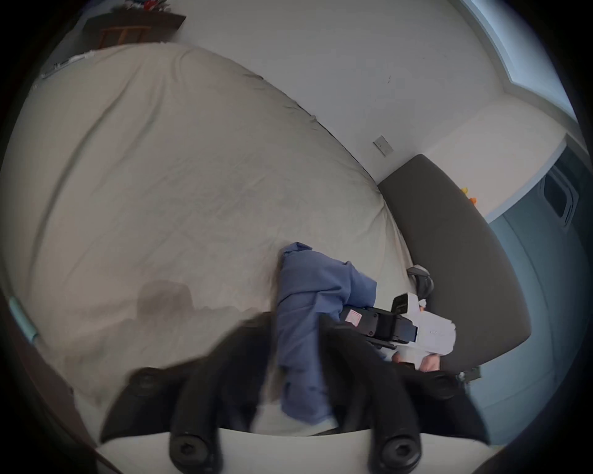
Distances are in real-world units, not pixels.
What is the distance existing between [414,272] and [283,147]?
71.0 cm

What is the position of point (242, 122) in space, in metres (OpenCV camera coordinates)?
(-0.137, -0.293, 0.368)

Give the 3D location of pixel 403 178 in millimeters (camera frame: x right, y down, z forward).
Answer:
(842, -469, 1175)

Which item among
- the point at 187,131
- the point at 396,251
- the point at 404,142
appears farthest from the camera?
the point at 404,142

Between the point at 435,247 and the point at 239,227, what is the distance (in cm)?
97.0

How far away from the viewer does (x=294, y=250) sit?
0.241 metres

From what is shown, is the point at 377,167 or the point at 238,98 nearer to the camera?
the point at 238,98

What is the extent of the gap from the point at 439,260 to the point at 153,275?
103.8 centimetres

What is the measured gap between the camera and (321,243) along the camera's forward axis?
0.329 m

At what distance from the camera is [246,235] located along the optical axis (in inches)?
8.70

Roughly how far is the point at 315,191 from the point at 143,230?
0.372 m

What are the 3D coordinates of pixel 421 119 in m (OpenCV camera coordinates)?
(0.990, -0.939, 0.948)

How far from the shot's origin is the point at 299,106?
1.006m

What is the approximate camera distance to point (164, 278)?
129 millimetres

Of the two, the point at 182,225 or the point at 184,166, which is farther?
the point at 184,166

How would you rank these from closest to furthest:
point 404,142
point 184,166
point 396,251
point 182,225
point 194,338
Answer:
point 194,338
point 182,225
point 184,166
point 396,251
point 404,142

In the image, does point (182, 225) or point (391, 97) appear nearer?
point (182, 225)

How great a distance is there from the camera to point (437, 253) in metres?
0.727

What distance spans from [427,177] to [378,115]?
22.97 inches

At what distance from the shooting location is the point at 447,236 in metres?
0.705

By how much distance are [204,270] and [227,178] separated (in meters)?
0.151

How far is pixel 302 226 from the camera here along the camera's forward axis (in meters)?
0.314

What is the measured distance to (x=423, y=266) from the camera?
0.764 metres
